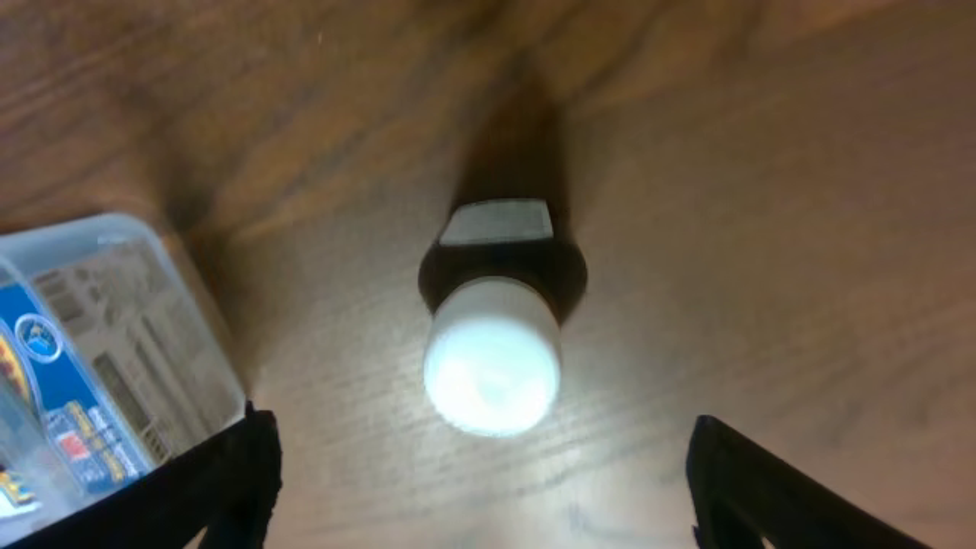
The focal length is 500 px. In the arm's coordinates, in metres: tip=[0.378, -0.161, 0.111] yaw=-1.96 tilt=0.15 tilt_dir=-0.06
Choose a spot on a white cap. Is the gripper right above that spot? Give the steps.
White cap: pixel (493, 348)
Where the gripper would land: (485, 426)
Gap right in the image: about 0.001 m
Gap up in the image: about 0.018 m
Image right, in the arm's axes = (cos(yaw), sin(yaw)) = (cos(-1.96), sin(-1.96)) = (-0.379, -0.925)
Image up, in the arm's axes = (-sin(yaw), cos(yaw)) = (0.925, -0.379)
Move = gap right * image right + gap up * image up = 0.001 * (-0.379, -0.925) + 0.018 * (0.925, -0.379) = (0.016, -0.008) m
Goal = tip + move = (0.378, -0.161) + (0.016, -0.008) = (0.394, -0.169) m
Distance to move = sqrt(0.016^2 + (-0.008)^2) = 0.018 m
Lined up (within 0.02 m)? 0.018 < 0.02, so yes
